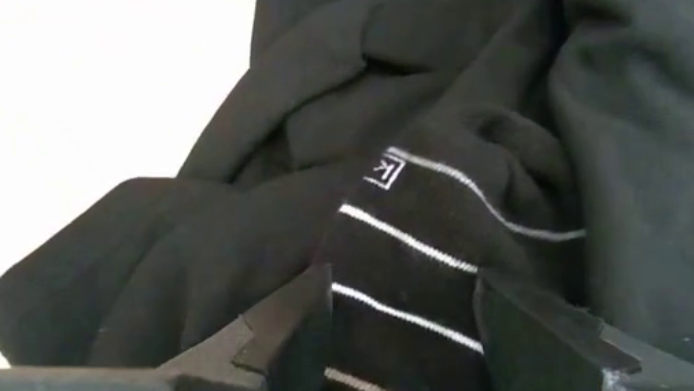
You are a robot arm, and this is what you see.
Is the surface at x=626, y=292 at a shallower depth than the surface at x=340, y=87? True or false?
=> true
How much extra depth does the surface at x=302, y=117 have over the surface at x=527, y=321? [cm]
=> around 7.6 centimetres
Along the viewing direction, how far away is the surface at x=361, y=121? [cm]
=> around 14.7 centimetres
What depth does the camera see the surface at x=276, y=66 at? [cm]
=> around 15.8 centimetres
I want to know how far the surface at x=361, y=114 is from the camera. [cm]
=> around 14.9 centimetres
